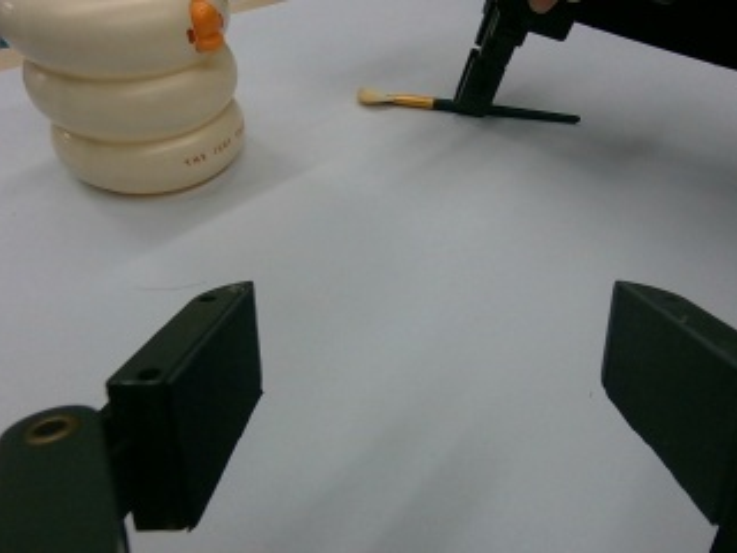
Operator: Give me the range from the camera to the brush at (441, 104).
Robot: Approximately 36 centimeters.
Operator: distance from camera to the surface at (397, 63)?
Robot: Estimated at 42 centimeters.
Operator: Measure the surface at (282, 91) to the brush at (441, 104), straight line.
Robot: Around 12 centimeters, point to point.
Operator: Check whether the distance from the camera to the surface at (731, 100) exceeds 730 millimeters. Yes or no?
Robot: no
